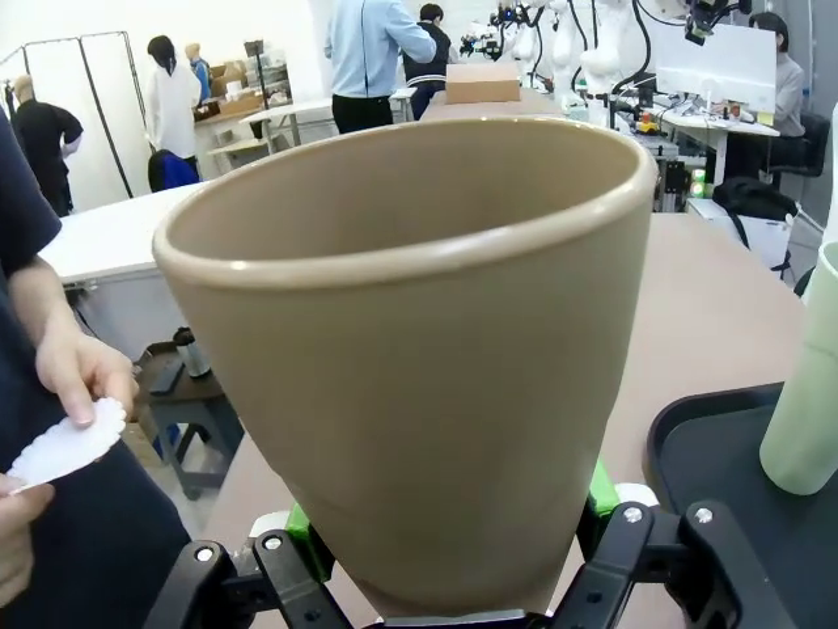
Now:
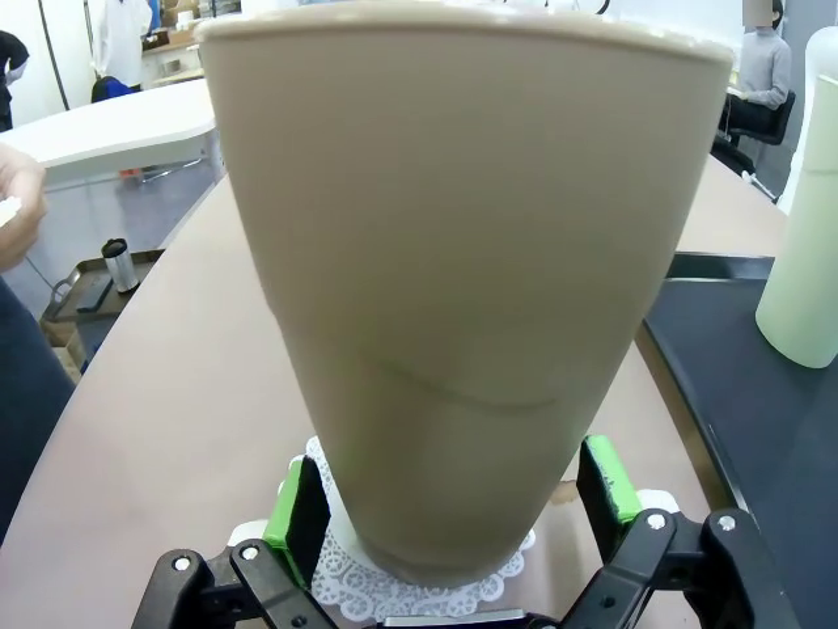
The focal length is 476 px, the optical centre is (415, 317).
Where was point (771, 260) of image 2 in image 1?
[781, 387]
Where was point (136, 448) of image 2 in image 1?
hidden
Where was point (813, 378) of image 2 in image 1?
[803, 505]
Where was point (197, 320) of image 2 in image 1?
hidden
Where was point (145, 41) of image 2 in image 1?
[197, 112]
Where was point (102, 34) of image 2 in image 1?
[154, 108]
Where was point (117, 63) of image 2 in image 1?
[170, 136]
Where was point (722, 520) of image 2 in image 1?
on the gripper
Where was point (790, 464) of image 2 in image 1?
hidden
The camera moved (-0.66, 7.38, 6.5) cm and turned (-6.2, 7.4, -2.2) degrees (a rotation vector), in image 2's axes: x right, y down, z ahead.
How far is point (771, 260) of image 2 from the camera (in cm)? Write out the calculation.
Match in image 1: (781, 387)
Lens distortion: too large to triangulate
Depth ~ 28.7 cm
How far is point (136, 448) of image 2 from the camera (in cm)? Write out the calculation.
Match in image 1: hidden, so can't triangulate
Depth ~ 18.0 cm
